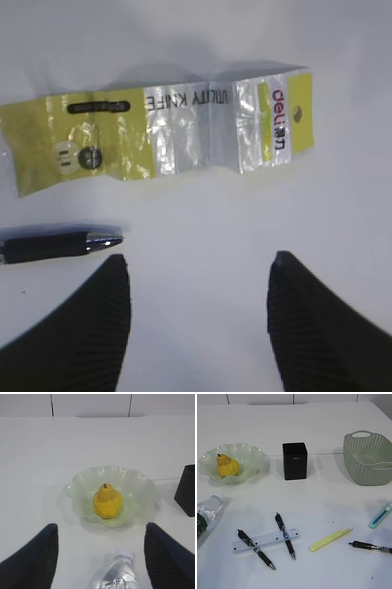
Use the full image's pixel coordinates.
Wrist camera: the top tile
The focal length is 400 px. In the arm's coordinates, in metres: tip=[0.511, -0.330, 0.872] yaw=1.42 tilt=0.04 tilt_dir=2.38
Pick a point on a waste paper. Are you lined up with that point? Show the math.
Waste paper: at (157, 130)
Going straight down, the gripper lands at: (190, 173)
Gap right in the picture ≈ -0.014 m
Gap up in the picture ≈ 0.024 m
Picture right, in the arm's axes = (cos(yaw), sin(yaw)) = (cos(1.42), sin(1.42)) = (0.150, 0.989)
Picture up, in the arm's axes = (-sin(yaw), cos(yaw)) = (-0.989, 0.150)
Move = gap right * picture right + gap up * picture up = -0.014 * (0.150, 0.989) + 0.024 * (-0.989, 0.150) = (-0.026, -0.010) m
New position = tip + move = (0.511, -0.330) + (-0.026, -0.010) = (0.485, -0.340) m
Length of the move = sqrt((-0.026)^2 + (-0.010)^2) = 0.028 m
Lined up (within 0.02 m)? 0.028 >= 0.02, so no
